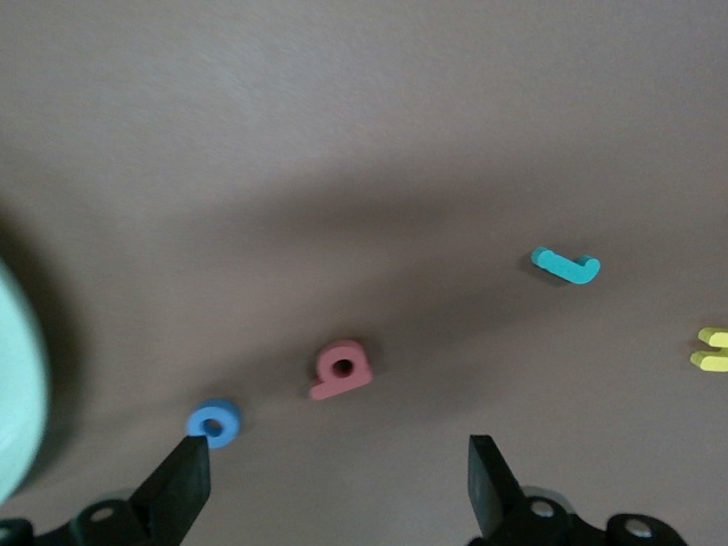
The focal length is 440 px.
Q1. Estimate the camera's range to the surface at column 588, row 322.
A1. In this image, the depth of the surface at column 588, row 322 is roughly 23.2 centimetres.

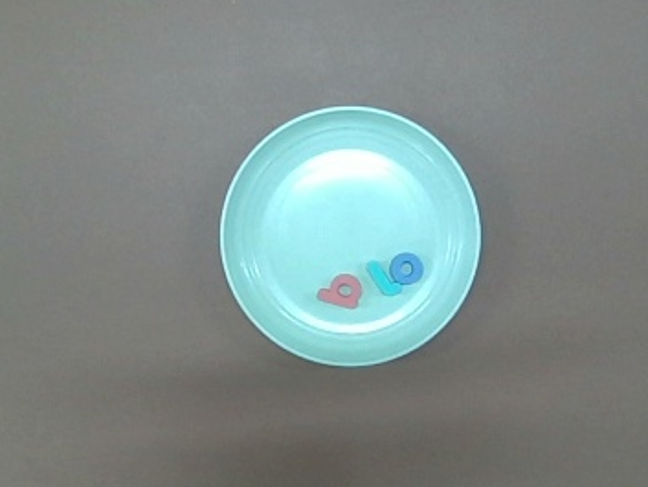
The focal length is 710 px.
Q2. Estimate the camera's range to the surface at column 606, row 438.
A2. In this image, the depth of the surface at column 606, row 438 is roughly 57.2 centimetres.

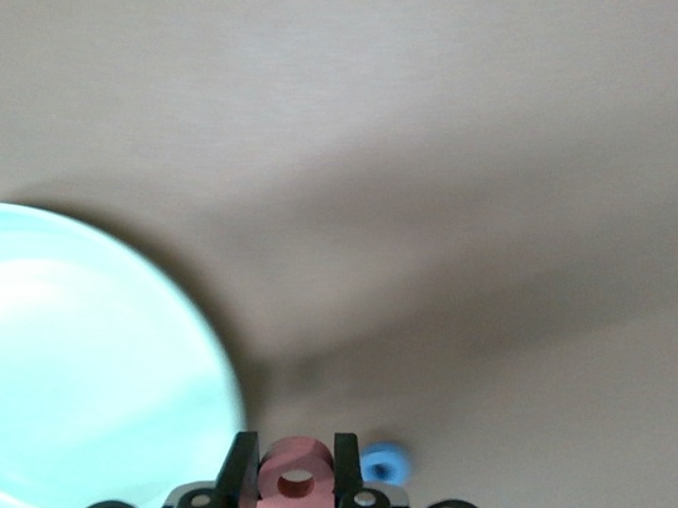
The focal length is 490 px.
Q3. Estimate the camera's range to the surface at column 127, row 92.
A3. In this image, the depth of the surface at column 127, row 92 is roughly 20.5 centimetres.

